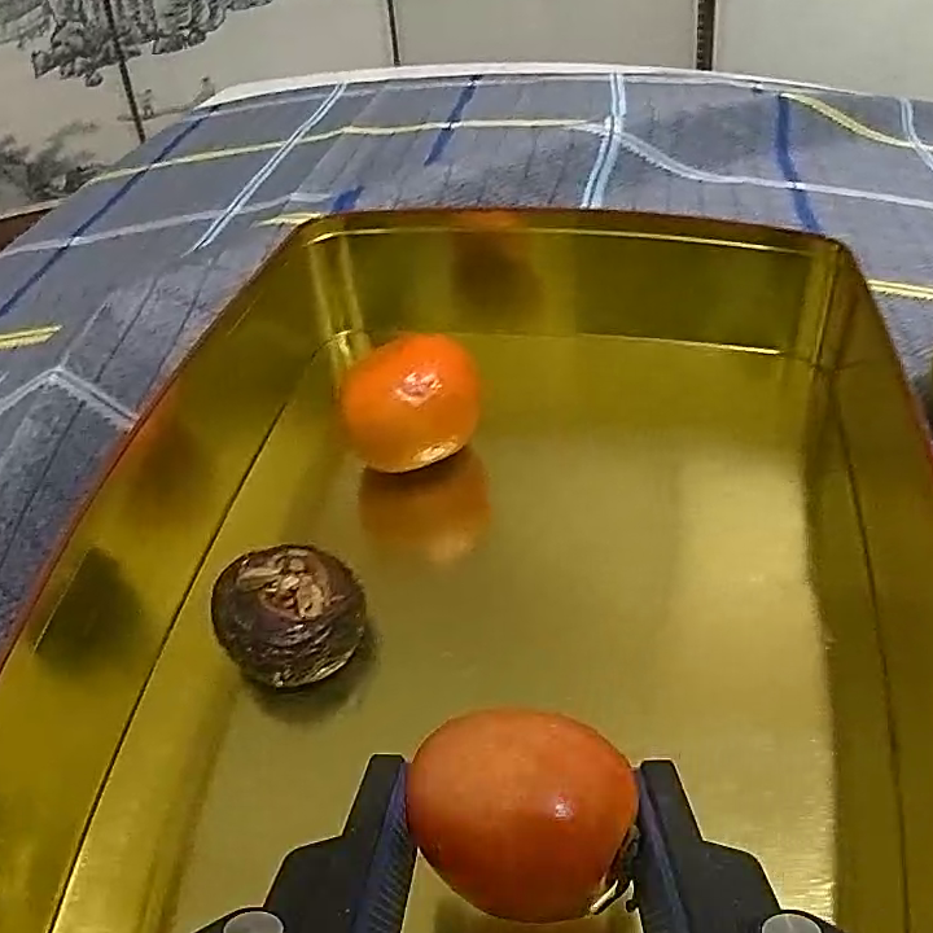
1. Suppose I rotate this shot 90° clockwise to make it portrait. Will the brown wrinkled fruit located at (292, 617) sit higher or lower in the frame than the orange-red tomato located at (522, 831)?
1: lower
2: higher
2: higher
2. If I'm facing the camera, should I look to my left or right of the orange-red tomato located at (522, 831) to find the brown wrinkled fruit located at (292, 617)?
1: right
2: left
1: right
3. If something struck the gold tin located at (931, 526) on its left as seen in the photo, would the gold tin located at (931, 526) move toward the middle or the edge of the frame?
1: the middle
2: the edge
2: the edge
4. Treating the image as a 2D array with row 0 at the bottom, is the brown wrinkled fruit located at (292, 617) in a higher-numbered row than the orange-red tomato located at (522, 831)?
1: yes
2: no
1: yes
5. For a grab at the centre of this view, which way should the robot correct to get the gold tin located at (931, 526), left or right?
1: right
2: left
1: right
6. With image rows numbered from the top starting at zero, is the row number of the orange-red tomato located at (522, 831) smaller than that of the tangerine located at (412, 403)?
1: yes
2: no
2: no
